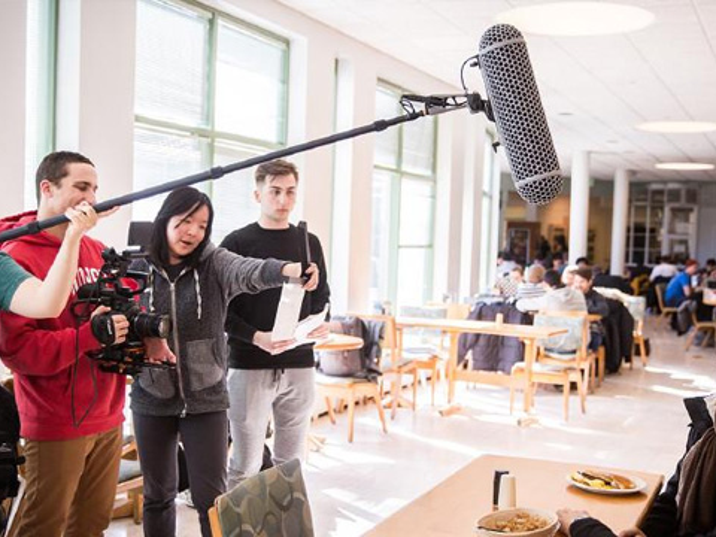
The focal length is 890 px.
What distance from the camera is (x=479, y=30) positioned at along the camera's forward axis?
724cm

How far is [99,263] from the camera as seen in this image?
9.12ft

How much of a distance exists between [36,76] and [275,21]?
7.56ft

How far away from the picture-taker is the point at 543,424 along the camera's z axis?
25.1 ft

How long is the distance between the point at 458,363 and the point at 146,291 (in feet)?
20.6

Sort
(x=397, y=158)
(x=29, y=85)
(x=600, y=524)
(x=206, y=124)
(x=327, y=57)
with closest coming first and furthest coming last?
(x=600, y=524) → (x=29, y=85) → (x=206, y=124) → (x=327, y=57) → (x=397, y=158)

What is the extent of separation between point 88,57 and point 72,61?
0.30ft

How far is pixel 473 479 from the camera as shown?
2801mm

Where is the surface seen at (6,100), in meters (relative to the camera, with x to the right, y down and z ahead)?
(-1.67, -0.80, 4.17)

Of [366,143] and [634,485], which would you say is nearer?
[634,485]

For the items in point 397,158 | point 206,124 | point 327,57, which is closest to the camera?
point 206,124

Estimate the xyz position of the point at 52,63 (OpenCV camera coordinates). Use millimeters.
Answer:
(-1653, -1112, 4768)

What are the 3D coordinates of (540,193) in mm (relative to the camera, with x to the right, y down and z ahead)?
(351, -145, 1734)

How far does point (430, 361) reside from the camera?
26.4 feet

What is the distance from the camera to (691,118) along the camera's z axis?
11.9 meters

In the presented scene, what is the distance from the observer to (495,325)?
785 cm

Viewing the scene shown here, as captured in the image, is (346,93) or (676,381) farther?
(676,381)

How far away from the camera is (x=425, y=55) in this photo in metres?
8.50

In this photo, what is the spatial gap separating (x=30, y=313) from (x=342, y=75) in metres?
5.91

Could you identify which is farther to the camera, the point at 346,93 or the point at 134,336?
the point at 346,93

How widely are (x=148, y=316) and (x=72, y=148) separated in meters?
2.50

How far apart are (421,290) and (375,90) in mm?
3009

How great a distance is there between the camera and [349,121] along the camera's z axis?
779cm
